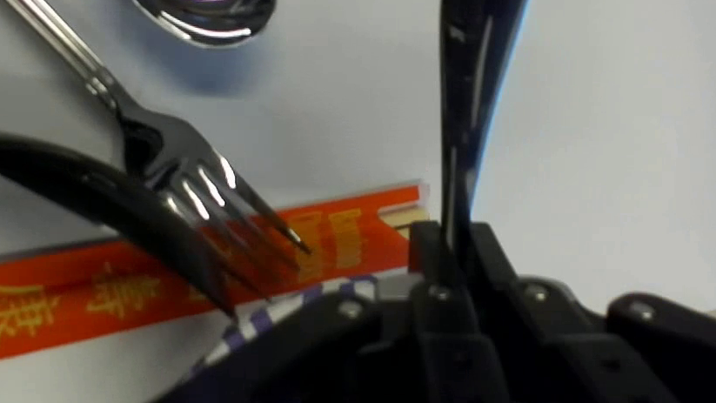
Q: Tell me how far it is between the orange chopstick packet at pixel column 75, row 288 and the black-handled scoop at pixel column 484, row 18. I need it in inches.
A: 5.4 inches
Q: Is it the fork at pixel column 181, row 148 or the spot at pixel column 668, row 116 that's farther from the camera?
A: The spot at pixel column 668, row 116
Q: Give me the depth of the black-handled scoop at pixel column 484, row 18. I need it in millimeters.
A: 135 millimeters
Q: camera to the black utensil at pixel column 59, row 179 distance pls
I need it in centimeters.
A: 16.4 centimeters
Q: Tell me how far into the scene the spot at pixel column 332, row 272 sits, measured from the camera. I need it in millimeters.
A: 216 millimeters
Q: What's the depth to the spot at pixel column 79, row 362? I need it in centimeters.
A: 18.9 centimeters
